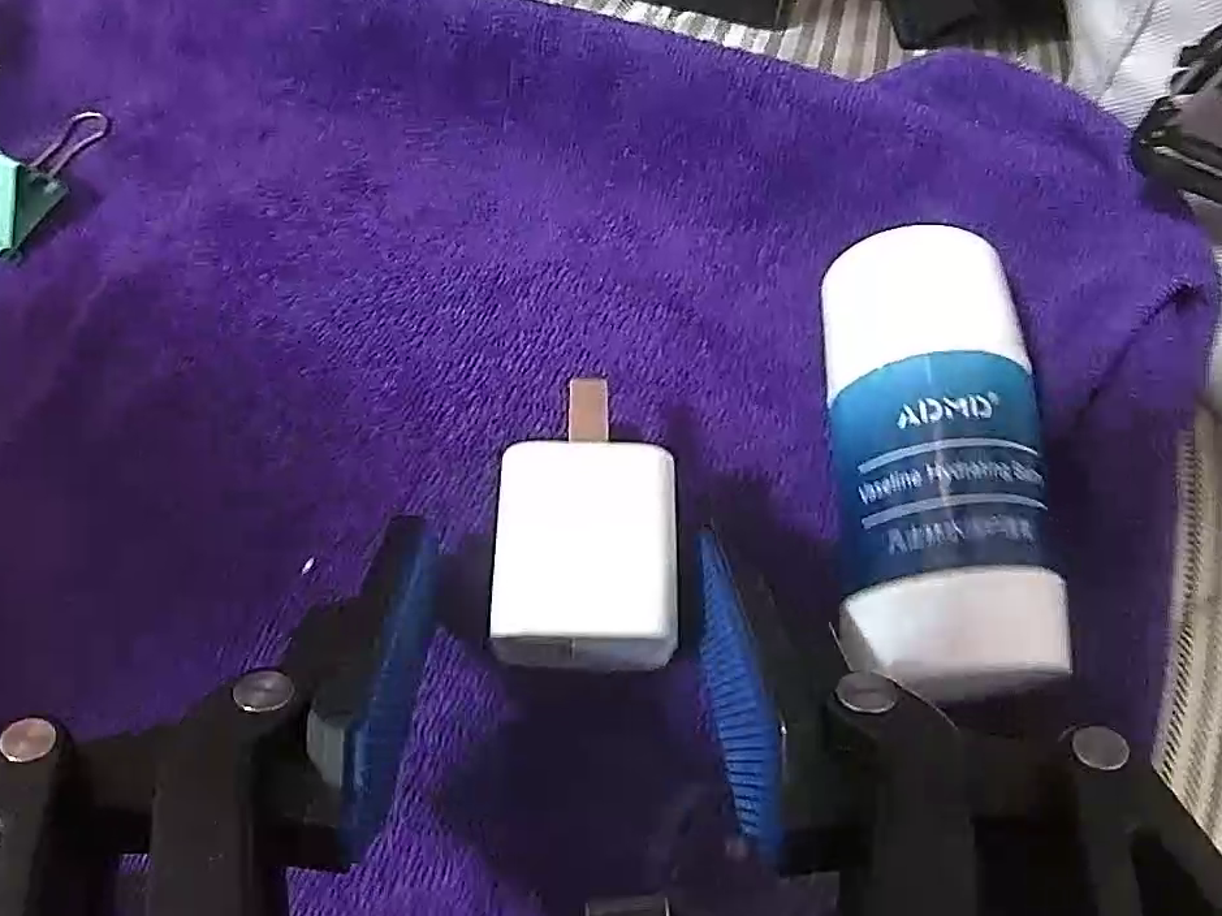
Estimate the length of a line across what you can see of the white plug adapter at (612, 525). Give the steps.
Physical span ≈ 2.6 cm
Opposite edges: (496, 524), (680, 526)
Span in pixels = √((680 - 496)² + (526 - 524)²) = 184 px
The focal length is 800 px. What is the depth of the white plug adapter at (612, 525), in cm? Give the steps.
Depth = focal length · physical span / span in pixels = 800 · 2.6 / 184 = 11.3 cm
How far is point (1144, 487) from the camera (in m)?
0.105
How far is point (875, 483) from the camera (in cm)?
11.1
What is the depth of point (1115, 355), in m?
0.118
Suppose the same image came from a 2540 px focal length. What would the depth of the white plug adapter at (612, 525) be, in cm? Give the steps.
Depth = focal length · physical span / span in pixels = 2540 · 2.6 / 184 = 35.9 cm
